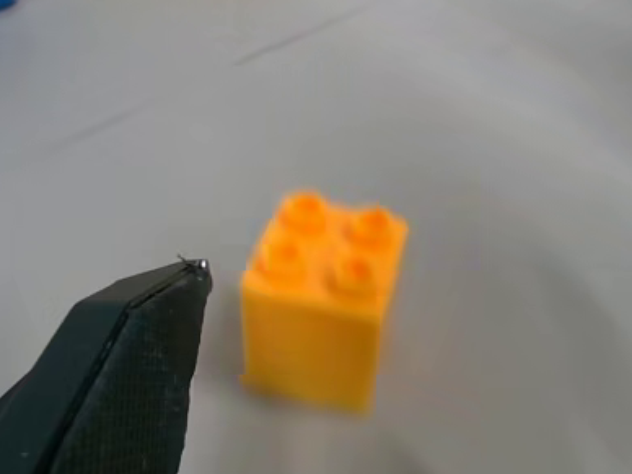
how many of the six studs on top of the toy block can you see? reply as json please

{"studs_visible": 4, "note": "the block has four studs on top, not six"}

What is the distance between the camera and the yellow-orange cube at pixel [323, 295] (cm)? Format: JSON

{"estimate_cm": 13.2}

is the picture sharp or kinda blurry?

kinda blurry, soft focus

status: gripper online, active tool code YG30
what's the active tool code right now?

the active tool code is YG30.

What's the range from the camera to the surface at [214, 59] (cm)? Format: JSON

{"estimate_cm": 26.5}

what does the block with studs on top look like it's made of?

it looks like it's made of plastic.

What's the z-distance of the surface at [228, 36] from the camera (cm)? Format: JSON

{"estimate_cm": 28.1}

